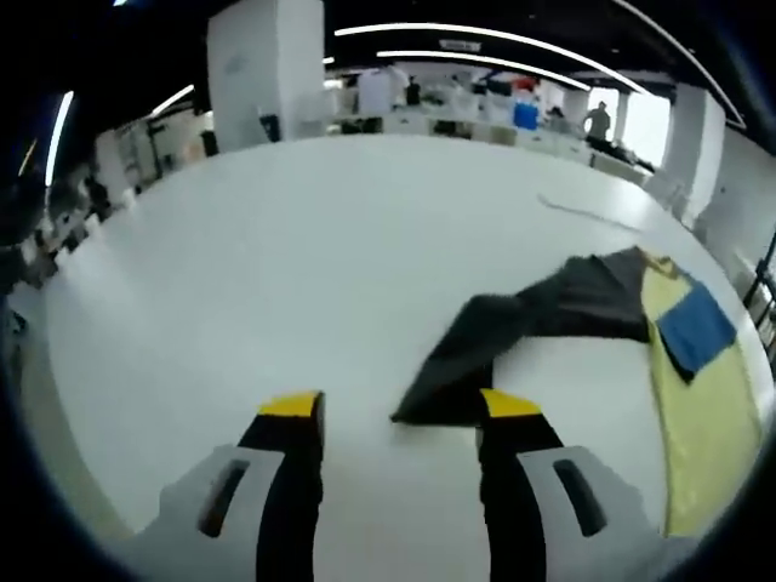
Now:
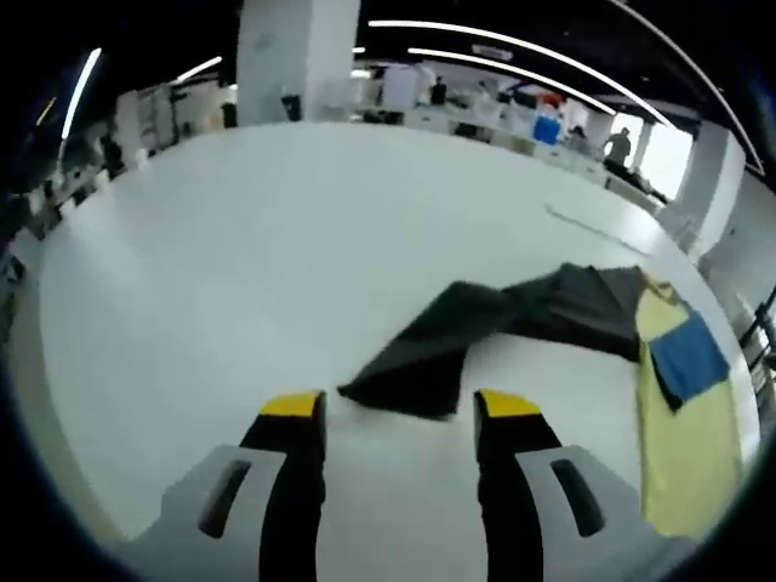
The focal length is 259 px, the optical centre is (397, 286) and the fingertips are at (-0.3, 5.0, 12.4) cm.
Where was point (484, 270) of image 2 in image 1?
[493, 278]
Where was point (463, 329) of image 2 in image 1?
[488, 340]
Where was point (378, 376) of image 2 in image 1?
[422, 398]
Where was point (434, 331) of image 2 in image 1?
[462, 347]
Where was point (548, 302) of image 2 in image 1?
[559, 299]
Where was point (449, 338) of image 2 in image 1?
[476, 352]
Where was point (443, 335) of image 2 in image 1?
[470, 350]
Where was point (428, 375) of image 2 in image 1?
[464, 391]
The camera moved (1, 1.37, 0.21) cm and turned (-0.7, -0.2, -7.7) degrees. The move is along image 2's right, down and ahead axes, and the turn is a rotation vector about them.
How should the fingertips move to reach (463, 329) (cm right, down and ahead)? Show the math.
Same point in image 1: (488, 340)
Lens distortion: too large to triangulate
Depth by eye ≈ 15.1 cm
Right of the camera ≈ 4.0 cm
Down from the camera ≈ 2.6 cm
Offset = (right, down, depth) - fingertips = (4.0, 2.6, 15.1) - (-0.3, 5.0, 12.4) = (4.3, -2.4, 2.7) cm
Between the fingers? no
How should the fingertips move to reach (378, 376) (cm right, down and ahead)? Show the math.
Same point in image 1: (422, 398)
Lens distortion: too large to triangulate
Depth by eye ≈ 13.9 cm
Right of the camera ≈ -1.1 cm
Down from the camera ≈ 5.1 cm
Offset = (right, down, depth) - fingertips = (-1.1, 5.1, 13.9) - (-0.3, 5.0, 12.4) = (-0.8, 0.1, 1.5) cm
Between the fingers? maybe
